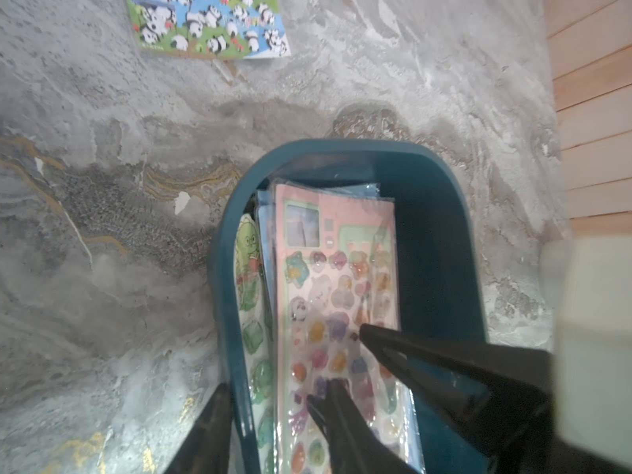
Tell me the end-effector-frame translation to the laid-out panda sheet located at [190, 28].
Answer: 5.2 cm to the left, then 12.2 cm up, then 12.8 cm forward
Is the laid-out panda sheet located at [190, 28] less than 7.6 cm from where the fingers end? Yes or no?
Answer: no
